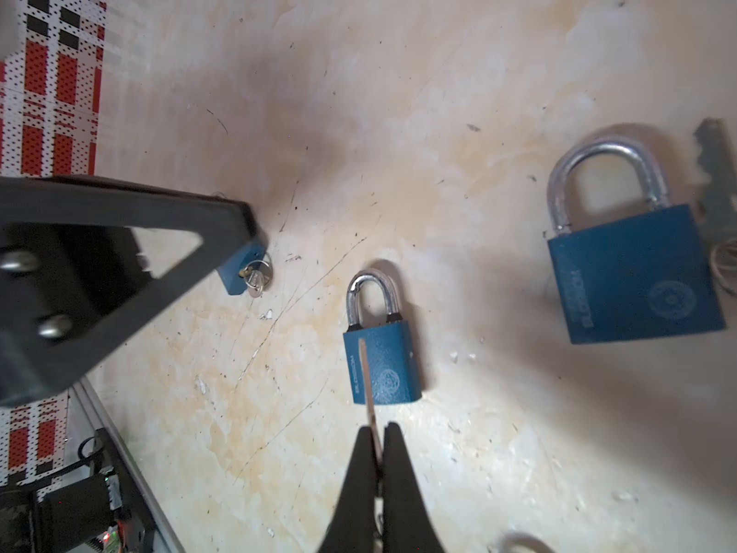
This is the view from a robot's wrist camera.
Q: After a left-right flip of the image, is the key at <734, 221> to the right or left of the shackle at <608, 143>?
A: left
Q: Sweeping your eyes across the image from left to right, which do you reach first, the key at <734, 221> or the shackle?
A: the shackle
Q: If this photo were cut into a left photo and a right photo, which one, right or left, would the lock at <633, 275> mostly be missing from?
A: left
